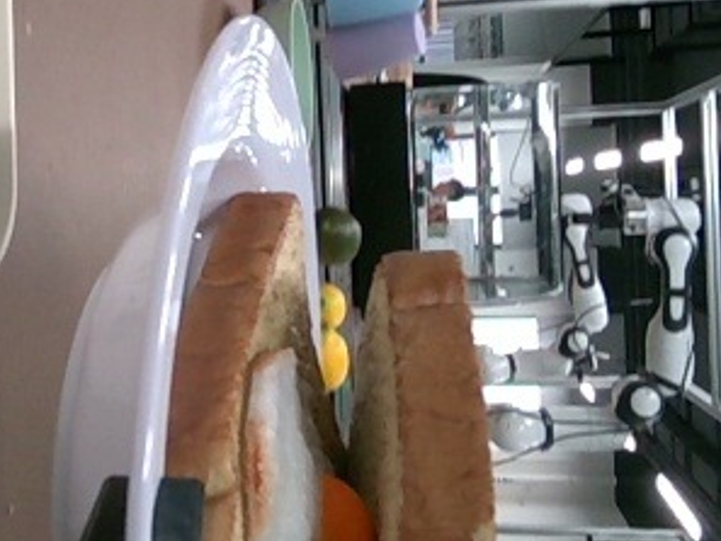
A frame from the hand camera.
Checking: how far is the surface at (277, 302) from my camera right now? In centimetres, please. 22.2
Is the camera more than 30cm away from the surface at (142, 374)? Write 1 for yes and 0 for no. 0
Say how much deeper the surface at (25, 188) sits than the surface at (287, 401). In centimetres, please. 14.9
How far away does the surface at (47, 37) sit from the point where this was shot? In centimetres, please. 38.4
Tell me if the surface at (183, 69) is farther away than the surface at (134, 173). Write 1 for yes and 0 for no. 1
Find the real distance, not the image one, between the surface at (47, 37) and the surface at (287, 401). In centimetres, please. 24.8
